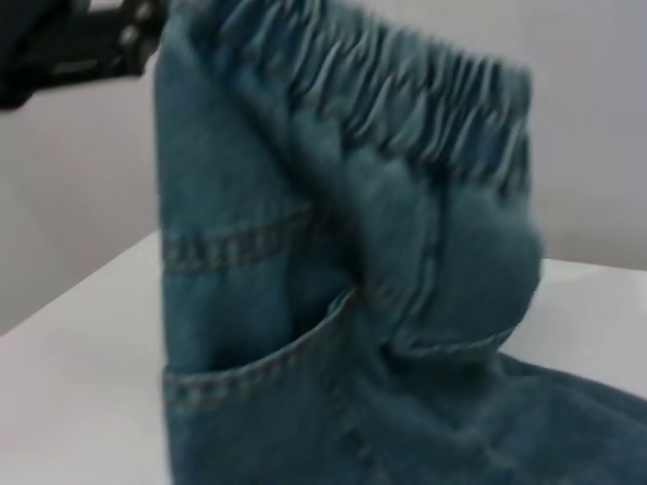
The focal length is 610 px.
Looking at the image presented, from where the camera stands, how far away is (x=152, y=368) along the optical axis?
1.706 feet

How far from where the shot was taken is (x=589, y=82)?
34.4cm

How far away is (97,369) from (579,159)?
0.44m

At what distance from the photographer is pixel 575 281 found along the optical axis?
1.291 ft

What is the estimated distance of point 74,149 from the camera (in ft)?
2.90

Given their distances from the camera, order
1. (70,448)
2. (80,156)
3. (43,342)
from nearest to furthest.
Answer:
(70,448), (43,342), (80,156)

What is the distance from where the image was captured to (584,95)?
0.35 metres

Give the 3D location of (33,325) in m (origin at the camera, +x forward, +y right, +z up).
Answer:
(0.710, -0.340, -0.094)

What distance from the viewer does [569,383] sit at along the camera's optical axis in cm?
32.1

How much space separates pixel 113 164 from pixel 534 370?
678mm

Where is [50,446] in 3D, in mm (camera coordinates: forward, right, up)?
(477, -216, -156)

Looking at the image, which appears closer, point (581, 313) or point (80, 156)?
point (581, 313)

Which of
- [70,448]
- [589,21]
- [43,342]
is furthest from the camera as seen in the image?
[43,342]

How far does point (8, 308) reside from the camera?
3.478 ft

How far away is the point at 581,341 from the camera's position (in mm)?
347

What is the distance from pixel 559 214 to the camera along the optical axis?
41.7cm

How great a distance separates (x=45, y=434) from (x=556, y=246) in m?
0.42

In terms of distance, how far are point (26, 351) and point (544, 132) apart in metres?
0.56

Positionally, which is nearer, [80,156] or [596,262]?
[596,262]

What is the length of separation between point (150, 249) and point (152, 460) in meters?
0.41

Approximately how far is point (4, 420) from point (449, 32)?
485 mm

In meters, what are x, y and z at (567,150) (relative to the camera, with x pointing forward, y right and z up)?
(0.381, 0.147, 0.058)

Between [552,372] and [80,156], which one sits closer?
[552,372]
